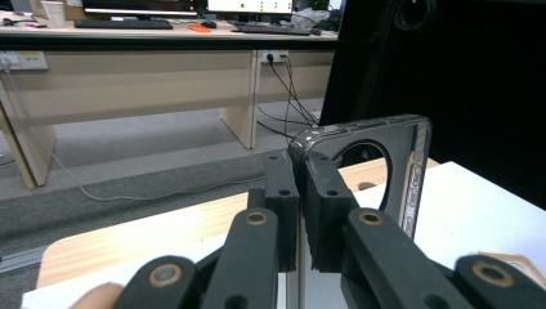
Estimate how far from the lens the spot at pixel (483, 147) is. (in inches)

42.2 in, roughly.

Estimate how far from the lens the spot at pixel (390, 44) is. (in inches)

53.1 in, roughly.

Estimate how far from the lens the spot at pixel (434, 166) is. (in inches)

24.9 in, roughly.

